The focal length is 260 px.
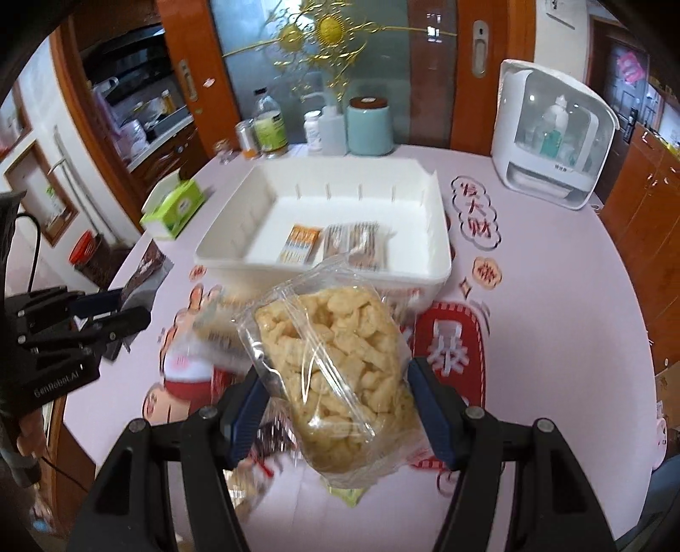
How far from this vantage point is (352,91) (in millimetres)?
511

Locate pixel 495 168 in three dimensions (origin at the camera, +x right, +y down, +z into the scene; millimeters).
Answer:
(378, -303, 499)

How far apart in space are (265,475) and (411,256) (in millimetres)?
345

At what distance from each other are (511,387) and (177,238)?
2.069ft

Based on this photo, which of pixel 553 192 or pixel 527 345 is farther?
pixel 553 192

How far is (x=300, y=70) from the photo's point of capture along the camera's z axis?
18.85 inches

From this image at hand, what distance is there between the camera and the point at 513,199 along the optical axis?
43.1 cm

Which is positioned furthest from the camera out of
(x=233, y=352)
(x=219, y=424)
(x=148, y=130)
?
(x=148, y=130)

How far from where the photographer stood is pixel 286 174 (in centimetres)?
42.9

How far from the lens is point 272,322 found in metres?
0.106

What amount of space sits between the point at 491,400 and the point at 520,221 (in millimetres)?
344

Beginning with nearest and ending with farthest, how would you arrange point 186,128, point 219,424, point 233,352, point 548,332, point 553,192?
point 219,424 → point 233,352 → point 548,332 → point 553,192 → point 186,128

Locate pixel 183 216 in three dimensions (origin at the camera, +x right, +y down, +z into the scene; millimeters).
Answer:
(-337, -163, 468)

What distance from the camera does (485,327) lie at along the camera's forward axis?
29.4 cm

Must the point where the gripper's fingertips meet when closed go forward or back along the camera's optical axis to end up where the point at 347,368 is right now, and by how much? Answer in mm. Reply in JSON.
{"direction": "back", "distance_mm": 34}

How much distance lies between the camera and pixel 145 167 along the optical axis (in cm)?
99.1

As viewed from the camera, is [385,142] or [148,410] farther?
[385,142]

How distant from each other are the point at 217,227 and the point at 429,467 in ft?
1.324

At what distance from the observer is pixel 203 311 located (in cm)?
31.2

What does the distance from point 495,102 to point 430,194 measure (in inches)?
15.28

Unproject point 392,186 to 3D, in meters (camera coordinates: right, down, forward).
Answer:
(0.088, -0.182, 0.415)

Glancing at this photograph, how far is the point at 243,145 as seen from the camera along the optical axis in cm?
58.1

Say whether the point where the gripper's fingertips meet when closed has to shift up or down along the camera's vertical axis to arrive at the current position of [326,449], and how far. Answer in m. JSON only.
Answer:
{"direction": "down", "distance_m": 0.024}

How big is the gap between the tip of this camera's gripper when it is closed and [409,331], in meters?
0.167

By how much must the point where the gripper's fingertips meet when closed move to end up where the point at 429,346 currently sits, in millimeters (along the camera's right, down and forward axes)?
(104, 28, 161)

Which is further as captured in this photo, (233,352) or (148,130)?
(148,130)

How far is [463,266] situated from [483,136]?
441 millimetres
